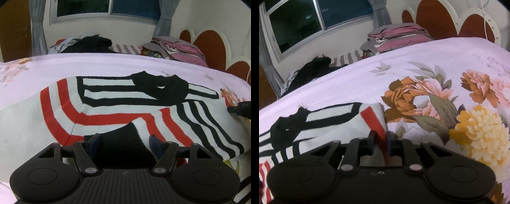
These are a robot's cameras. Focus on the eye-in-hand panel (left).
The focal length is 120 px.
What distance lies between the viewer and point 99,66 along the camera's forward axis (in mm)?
297

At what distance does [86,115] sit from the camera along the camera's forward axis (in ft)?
0.576

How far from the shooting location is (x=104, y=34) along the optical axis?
1.389m

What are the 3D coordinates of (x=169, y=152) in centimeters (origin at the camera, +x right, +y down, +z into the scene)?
(3.4, 3.3, 8.3)

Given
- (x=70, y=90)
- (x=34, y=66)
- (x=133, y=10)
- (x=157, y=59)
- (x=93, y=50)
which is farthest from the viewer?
(x=133, y=10)

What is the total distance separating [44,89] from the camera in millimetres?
189

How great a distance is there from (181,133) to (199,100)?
137mm

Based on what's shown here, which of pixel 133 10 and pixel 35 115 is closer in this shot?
pixel 35 115

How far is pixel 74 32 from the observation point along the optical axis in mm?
1276

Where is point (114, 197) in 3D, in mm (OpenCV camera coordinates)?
(-5, 39, 42)

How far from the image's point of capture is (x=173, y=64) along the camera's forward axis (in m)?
0.386

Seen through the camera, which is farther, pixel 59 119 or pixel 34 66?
pixel 34 66

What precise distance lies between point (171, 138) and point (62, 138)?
15.2 centimetres

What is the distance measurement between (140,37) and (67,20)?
3.608 feet

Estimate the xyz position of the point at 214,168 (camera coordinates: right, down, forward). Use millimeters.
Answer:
(56, 37, 51)

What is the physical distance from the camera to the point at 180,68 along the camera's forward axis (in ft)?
1.228

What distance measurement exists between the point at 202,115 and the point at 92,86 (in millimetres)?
231

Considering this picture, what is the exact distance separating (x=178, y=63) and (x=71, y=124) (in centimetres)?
43.5

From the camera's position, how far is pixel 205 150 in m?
0.077

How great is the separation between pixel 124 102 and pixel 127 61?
0.603 feet

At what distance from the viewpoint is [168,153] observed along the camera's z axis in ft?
0.266

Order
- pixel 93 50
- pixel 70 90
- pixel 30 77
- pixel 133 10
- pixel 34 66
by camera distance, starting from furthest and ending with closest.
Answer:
pixel 133 10, pixel 93 50, pixel 34 66, pixel 30 77, pixel 70 90
